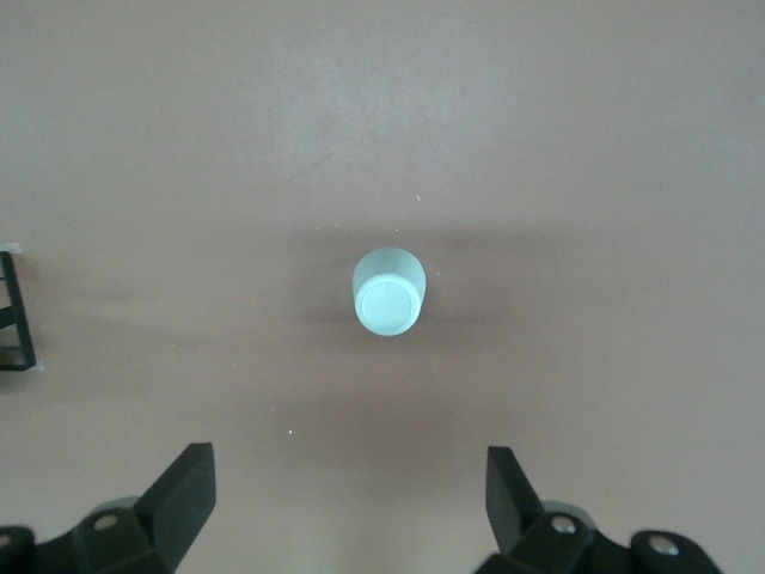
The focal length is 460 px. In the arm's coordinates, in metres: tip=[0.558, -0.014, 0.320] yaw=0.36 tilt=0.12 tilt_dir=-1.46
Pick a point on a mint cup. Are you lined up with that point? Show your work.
Mint cup: at (390, 293)
Spot straight below the gripper: (378, 293)
Gap right in the image: about 0.009 m
Gap up in the image: about 0.000 m
Image right, in the arm's axes = (cos(yaw), sin(yaw)) = (cos(0.36), sin(0.36)) = (0.936, 0.352)
Image up, in the arm's axes = (-sin(yaw), cos(yaw)) = (-0.352, 0.936)
Move = gap right * image right + gap up * image up = 0.009 * (0.936, 0.352) + 0.000 * (-0.352, 0.936) = (0.008, 0.003) m
Target = tip + move = (0.558, -0.014) + (0.008, 0.003) = (0.566, -0.011) m
Length of the move = sqrt(0.008^2 + 0.003^2) = 0.009 m
Lined up (within 0.02 m)? 0.009 < 0.02, so yes
